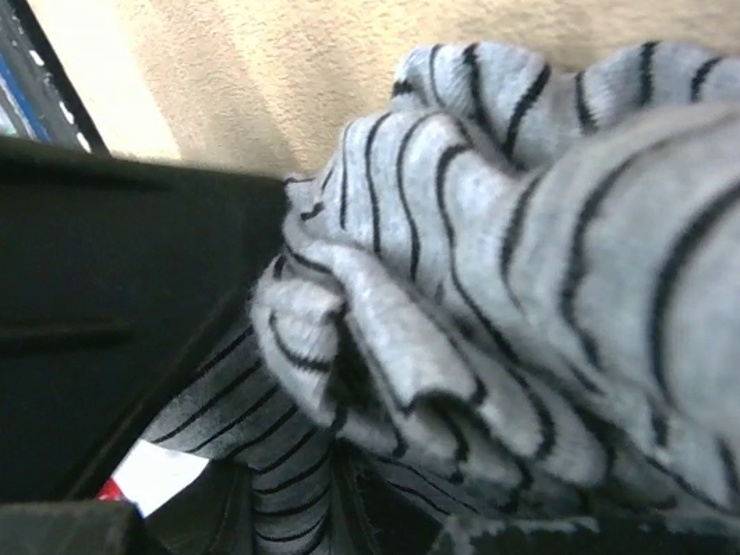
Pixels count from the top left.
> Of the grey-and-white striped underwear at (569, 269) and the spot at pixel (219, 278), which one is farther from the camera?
the spot at pixel (219, 278)
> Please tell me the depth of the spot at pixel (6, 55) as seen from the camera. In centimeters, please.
22.7 cm
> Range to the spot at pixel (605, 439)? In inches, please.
2.6 in
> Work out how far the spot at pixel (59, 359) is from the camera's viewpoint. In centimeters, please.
7.3 cm
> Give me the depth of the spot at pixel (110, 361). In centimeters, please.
7.7 cm
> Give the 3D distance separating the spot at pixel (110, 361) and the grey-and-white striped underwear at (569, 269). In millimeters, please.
57 mm
